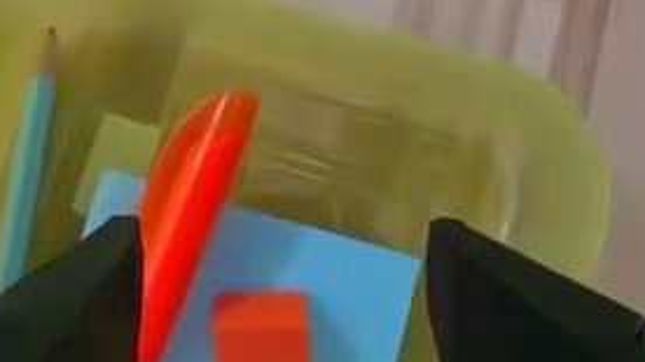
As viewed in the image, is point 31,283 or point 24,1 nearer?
point 31,283

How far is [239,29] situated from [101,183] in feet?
0.171

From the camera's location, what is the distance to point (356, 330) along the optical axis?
180mm

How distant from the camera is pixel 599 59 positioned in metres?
0.198

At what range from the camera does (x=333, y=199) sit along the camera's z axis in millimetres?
190

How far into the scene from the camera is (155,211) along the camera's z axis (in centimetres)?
16.9

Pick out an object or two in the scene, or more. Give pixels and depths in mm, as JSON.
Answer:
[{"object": "yellow-green case", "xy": [248, 50], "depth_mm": 191}, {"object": "thin blue pencil", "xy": [31, 176], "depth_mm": 179}, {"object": "red-orange marker", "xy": [188, 204], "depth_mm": 167}]

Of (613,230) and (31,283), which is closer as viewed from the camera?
(31,283)

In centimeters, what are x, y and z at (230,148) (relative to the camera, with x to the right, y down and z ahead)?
(-2.1, -0.7, 17.0)

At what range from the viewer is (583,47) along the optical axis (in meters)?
0.198

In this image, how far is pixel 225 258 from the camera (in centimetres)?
17.8

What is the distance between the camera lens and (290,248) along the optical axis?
0.589ft

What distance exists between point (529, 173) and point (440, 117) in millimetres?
25

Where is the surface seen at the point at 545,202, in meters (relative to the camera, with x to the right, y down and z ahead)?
(0.054, 0.005, 0.194)

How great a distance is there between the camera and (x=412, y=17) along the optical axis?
195 millimetres

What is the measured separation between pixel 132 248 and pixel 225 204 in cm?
8.4

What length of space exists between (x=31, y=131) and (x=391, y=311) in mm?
96
